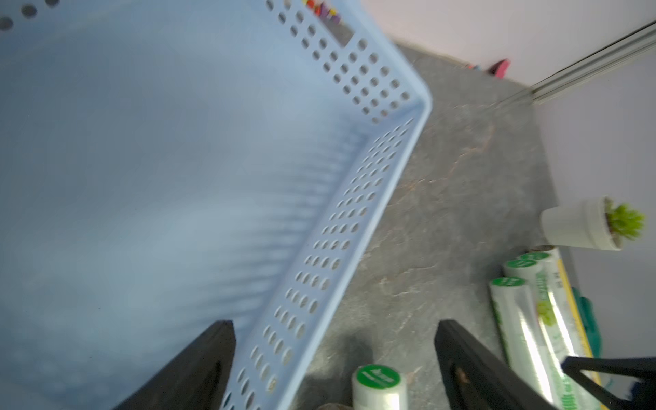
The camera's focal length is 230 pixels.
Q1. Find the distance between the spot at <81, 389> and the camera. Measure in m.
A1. 0.143 metres

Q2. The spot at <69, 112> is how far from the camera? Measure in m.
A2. 0.160 metres

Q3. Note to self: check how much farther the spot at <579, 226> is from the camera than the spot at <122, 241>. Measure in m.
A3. 0.246 metres

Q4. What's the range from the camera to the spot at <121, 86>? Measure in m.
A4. 0.177 metres

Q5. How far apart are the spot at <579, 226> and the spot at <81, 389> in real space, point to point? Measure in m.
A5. 0.659 metres

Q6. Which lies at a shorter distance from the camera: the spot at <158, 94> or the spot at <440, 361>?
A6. The spot at <440, 361>

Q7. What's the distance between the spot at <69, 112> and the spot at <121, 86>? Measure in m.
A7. 0.037 metres

